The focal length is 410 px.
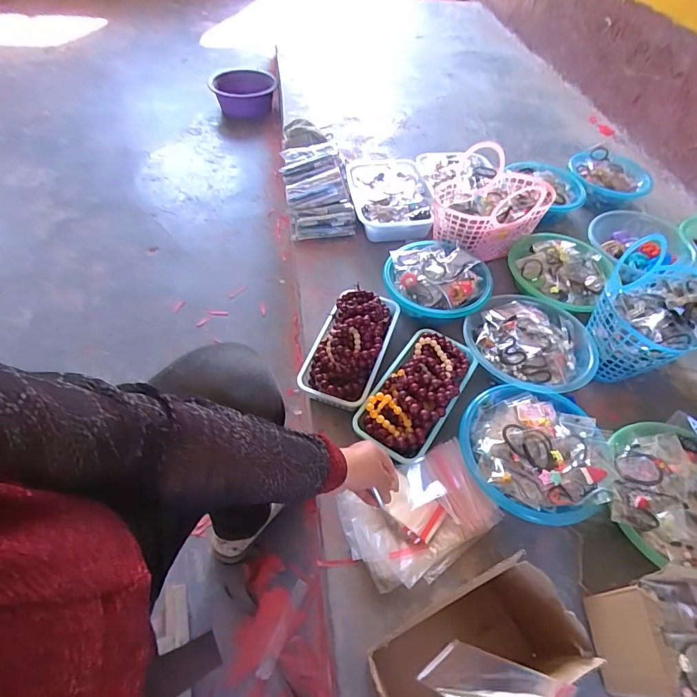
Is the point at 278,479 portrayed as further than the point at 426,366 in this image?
No

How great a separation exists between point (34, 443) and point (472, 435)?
582 millimetres

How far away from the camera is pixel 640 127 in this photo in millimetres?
1388

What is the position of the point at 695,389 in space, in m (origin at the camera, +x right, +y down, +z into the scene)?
(0.688, 0.081, 0.810)

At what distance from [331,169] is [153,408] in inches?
35.13

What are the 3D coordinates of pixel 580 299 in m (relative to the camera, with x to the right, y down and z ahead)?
(0.492, -0.103, 0.868)

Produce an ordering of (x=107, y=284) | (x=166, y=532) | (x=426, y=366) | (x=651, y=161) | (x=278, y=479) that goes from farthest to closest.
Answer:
(x=651, y=161)
(x=107, y=284)
(x=426, y=366)
(x=166, y=532)
(x=278, y=479)

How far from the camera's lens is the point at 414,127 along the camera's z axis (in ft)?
4.71

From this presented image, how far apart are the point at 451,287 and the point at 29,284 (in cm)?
120.4

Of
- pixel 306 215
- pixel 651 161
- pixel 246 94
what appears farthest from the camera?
pixel 246 94

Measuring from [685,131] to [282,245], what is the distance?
128.2 centimetres

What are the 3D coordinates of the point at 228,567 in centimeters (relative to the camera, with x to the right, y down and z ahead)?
(-22.4, 40.8, 76.4)

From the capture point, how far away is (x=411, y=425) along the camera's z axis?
664 mm

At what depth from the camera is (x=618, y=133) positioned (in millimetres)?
1464

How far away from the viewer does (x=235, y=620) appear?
71.6 cm

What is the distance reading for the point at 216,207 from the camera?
58.12 inches

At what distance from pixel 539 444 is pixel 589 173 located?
3.004 ft

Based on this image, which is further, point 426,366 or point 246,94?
point 246,94

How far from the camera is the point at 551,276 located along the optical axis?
35.18 inches

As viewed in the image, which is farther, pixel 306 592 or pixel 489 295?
pixel 489 295

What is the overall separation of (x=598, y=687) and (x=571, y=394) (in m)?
0.44

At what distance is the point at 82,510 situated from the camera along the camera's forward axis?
275 mm

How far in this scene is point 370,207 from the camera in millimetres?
1030
